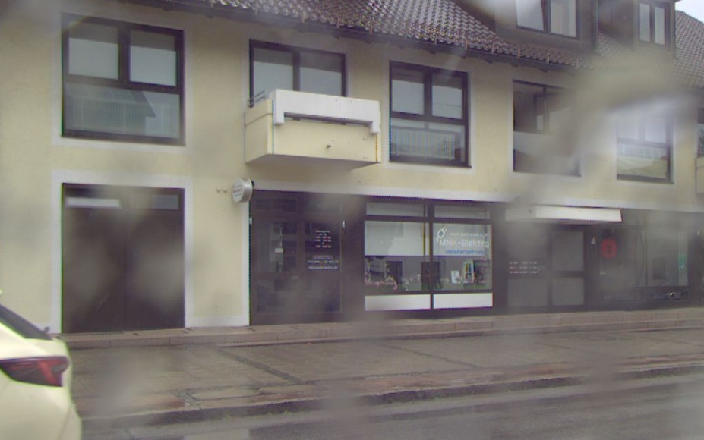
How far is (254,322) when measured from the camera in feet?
48.0

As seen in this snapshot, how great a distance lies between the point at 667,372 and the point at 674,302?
10.1 m

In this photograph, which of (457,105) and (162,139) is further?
(457,105)

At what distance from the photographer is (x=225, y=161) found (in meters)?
14.9

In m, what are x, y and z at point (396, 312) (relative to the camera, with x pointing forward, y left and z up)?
(16.38, -1.00, -1.98)

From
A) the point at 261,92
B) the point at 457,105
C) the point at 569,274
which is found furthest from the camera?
the point at 569,274

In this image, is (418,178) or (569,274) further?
(569,274)

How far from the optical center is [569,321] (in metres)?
16.8

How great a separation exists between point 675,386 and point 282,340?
6.74m

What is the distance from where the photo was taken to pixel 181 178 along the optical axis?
1446 centimetres

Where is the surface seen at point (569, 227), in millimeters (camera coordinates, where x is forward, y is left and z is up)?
(19509, -5740, -208)

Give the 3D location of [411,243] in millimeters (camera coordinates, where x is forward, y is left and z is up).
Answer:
(17217, -1386, -517)

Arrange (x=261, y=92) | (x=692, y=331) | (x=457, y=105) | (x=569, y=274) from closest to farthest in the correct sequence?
(x=261, y=92) → (x=692, y=331) → (x=457, y=105) → (x=569, y=274)

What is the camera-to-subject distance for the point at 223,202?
1481cm

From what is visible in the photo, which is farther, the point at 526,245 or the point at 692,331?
the point at 526,245

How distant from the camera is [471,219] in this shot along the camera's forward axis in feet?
59.0

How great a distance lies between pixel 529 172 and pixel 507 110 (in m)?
1.59

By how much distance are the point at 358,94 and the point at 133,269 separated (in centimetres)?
536

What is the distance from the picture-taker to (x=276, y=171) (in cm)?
1538

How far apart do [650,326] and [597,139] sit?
17.1 ft

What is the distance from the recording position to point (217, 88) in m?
14.9

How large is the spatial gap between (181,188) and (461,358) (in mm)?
6356

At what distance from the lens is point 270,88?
13888 mm
